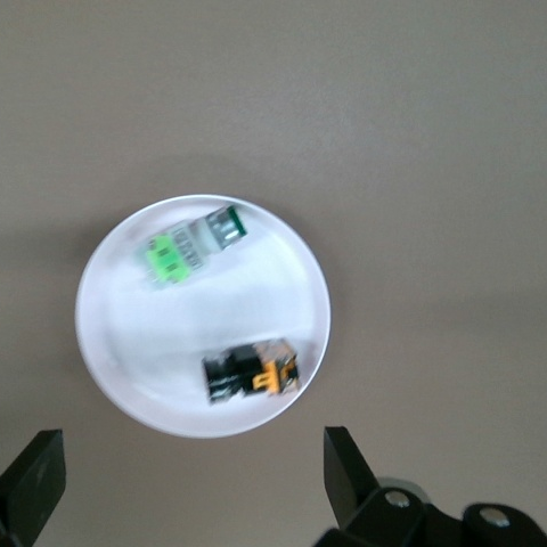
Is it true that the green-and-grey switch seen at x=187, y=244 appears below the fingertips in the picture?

No.

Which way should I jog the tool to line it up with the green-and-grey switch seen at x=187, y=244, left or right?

Hmm, left.

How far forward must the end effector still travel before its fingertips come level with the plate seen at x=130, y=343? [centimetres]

18.2 centimetres in the pointing direction.

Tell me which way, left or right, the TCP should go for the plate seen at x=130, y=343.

I'd say left.

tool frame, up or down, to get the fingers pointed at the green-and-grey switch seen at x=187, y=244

Shift up.

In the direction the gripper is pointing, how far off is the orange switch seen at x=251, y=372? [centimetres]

Around 14.5 centimetres forward.

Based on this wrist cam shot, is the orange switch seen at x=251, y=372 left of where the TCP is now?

no

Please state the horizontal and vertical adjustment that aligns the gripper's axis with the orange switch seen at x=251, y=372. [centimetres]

It's 3.2 centimetres right and 2.5 centimetres down in the gripper's frame.

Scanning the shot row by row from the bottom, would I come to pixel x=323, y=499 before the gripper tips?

Yes.

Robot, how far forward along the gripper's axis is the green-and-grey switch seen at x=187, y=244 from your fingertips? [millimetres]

145 millimetres from the fingertips.

